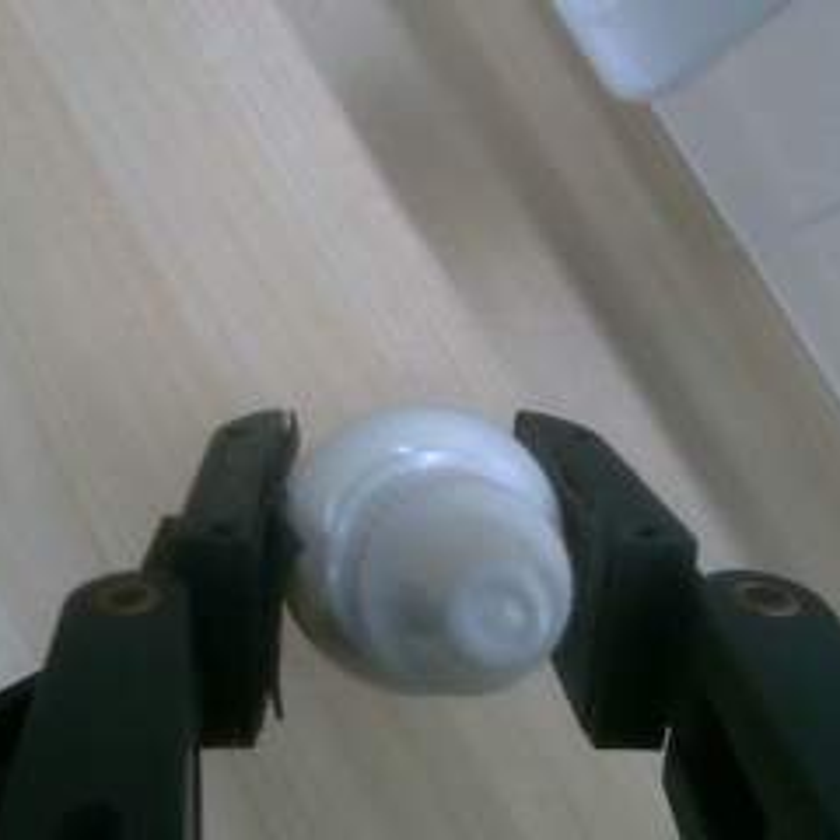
Could you tell me whether the small white bottle at pixel 428,589 would fit into a gap 0.05 metres wide?
yes
